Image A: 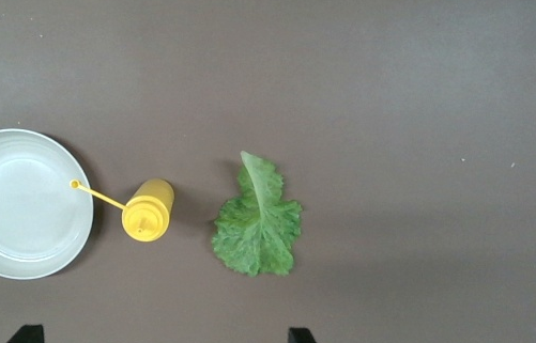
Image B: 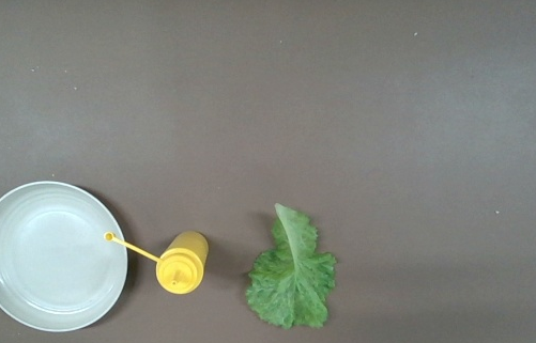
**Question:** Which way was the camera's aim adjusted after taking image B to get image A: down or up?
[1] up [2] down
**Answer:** 2

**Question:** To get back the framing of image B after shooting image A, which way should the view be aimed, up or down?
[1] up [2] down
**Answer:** 1

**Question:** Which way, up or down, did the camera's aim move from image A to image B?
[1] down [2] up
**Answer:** 2

